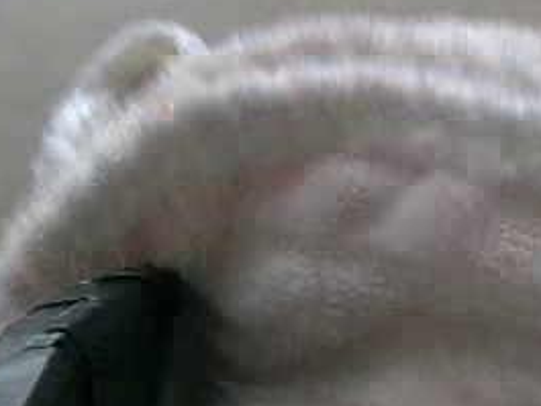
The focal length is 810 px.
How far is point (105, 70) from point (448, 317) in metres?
0.075

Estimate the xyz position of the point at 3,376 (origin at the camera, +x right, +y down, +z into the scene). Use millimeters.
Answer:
(-22, 15, 70)

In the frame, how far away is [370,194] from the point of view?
0.090 meters

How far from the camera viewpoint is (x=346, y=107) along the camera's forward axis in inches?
3.54

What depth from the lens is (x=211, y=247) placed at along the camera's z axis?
3.79 inches

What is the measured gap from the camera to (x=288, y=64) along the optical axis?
9.3 centimetres

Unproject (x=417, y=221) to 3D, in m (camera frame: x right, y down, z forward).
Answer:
(0.016, 0.002, 0.088)

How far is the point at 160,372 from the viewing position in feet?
0.300

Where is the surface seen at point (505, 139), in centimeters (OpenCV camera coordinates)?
(2.6, -0.7, 8.6)

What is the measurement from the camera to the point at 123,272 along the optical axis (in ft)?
0.304

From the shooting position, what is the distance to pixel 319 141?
9.1 centimetres

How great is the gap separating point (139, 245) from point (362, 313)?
27mm

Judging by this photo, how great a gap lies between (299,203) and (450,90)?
21mm

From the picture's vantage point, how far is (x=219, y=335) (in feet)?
0.317

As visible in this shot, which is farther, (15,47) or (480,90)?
(15,47)

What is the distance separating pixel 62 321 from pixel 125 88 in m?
0.044

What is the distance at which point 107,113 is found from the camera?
4.19 inches

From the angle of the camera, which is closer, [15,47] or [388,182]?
[388,182]
